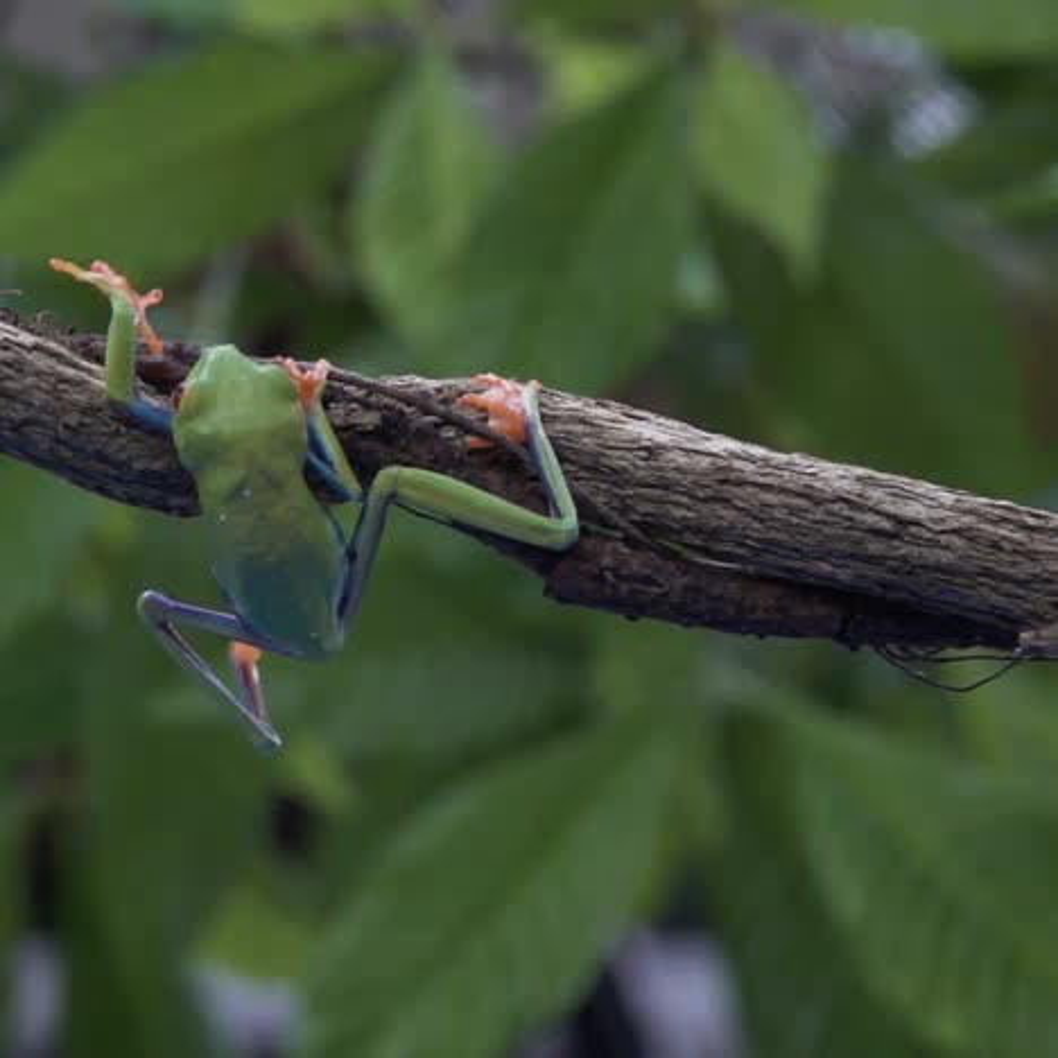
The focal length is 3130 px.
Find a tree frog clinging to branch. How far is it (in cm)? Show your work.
Position in the image: (279, 505)
Edge pixels: (53, 265), (568, 545)
Size in pixels = sqrt((568 - 53)^2 + (545 - 265)^2) = 586 px
Physical size: about 9.5 cm
Depth = focal length * physical size / size in pixels = 3130 * 9.5 / 586 = 50.7 cm
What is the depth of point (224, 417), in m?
0.498
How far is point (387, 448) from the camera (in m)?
0.503
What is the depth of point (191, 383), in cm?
50.9
